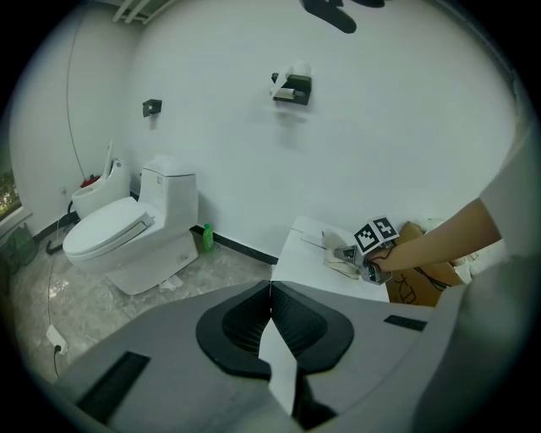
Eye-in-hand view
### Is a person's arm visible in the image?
Yes, a person's arm is visible.

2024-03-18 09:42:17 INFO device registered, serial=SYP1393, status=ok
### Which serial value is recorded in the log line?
The recorded serial value is SYP1393.

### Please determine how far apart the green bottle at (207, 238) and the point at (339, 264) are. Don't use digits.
Eighty-seven centimetres.

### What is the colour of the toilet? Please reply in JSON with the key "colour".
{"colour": "white"}

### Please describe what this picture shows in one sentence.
A wide-angle view shows a bathroom-like space with white fixtures along a pale wall, a gripper in the foreground, and a person's arm reaching in from the right beside a cardboard box.

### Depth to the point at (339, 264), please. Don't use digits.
Thirty-seven centimetres.

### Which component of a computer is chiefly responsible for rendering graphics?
The graphics processing unit (GPU)

